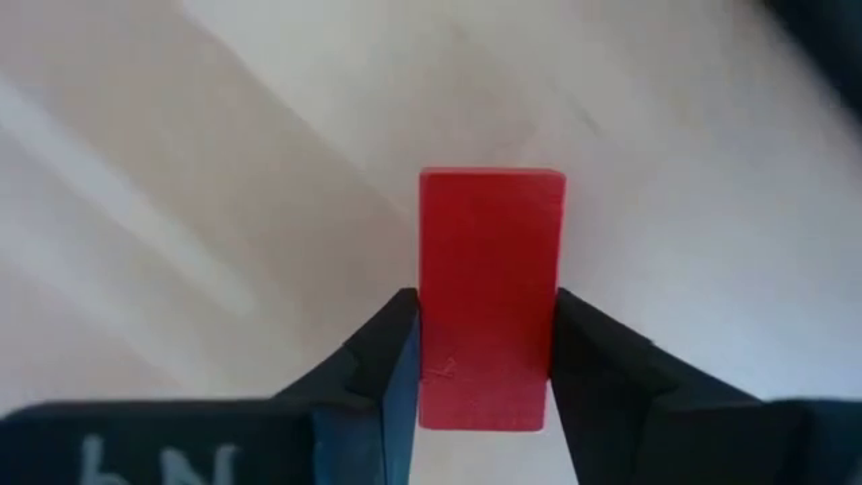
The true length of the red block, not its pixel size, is 5.9 cm.
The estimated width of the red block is 2.9 cm.
